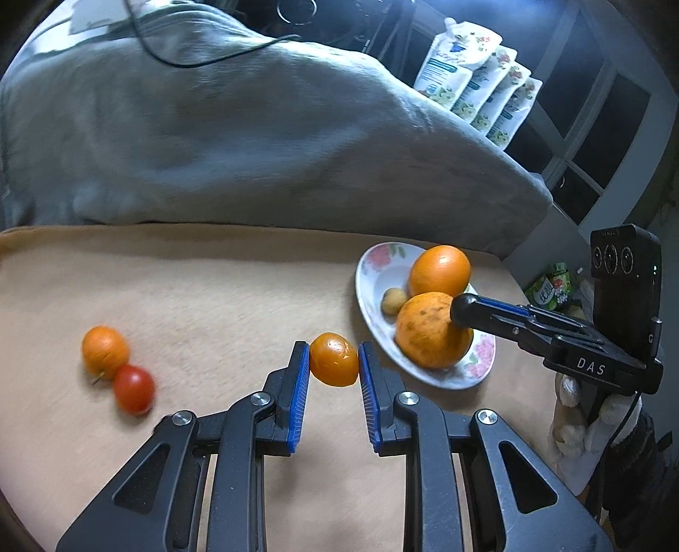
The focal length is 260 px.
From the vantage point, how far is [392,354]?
193 mm

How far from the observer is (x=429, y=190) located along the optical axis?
0.272 m

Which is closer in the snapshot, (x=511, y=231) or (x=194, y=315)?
(x=194, y=315)

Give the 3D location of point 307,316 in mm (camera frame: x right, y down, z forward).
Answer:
(-23, 29, 222)

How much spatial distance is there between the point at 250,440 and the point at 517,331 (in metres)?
0.160

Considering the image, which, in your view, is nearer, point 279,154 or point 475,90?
point 279,154

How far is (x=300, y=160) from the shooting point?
0.196 m

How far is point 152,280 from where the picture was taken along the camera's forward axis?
18.2 centimetres

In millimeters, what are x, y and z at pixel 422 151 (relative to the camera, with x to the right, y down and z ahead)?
(88, -130, 227)

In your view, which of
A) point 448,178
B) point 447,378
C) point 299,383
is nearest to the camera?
point 299,383

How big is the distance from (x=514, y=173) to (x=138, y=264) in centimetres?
46.8

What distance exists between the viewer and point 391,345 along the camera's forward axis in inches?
8.23

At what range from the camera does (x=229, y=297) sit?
0.669 ft

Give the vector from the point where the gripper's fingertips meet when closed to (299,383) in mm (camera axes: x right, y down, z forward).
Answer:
(-12, 2, -40)

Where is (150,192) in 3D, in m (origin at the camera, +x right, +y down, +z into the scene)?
(-0.150, -0.073, 0.165)

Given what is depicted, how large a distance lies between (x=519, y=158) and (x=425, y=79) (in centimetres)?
134.5

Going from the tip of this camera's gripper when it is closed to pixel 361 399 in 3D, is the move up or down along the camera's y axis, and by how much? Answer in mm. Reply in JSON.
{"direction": "down", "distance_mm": 57}

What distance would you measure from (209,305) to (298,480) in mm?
147

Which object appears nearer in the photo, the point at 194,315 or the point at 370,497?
the point at 370,497

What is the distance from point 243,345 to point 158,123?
184 millimetres

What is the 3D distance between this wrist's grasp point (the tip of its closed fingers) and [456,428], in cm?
7.6

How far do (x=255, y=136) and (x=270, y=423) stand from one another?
193 millimetres

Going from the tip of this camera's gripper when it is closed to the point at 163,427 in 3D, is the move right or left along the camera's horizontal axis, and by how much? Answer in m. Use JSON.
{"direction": "left", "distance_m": 0.052}

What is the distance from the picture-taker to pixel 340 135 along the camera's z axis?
19.3 cm

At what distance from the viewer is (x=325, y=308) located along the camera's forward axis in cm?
23.3

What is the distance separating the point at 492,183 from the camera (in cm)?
29.3

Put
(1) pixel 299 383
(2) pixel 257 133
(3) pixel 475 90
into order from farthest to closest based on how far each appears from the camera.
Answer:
(3) pixel 475 90 > (2) pixel 257 133 > (1) pixel 299 383
